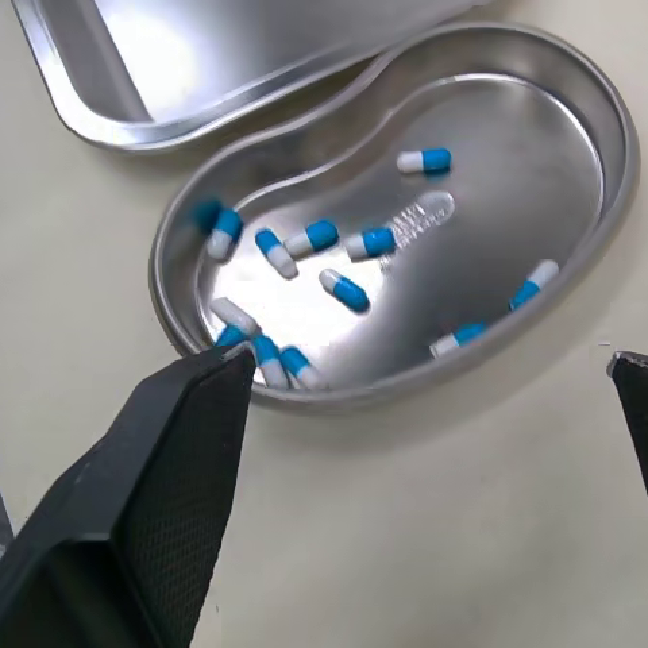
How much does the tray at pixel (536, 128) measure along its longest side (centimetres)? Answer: ~17.2 centimetres
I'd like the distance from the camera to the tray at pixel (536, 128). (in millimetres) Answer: ~212 millimetres
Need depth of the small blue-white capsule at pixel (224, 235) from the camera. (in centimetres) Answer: ~19.8 centimetres
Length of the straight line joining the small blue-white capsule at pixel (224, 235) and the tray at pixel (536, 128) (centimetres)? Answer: ~13.2 centimetres
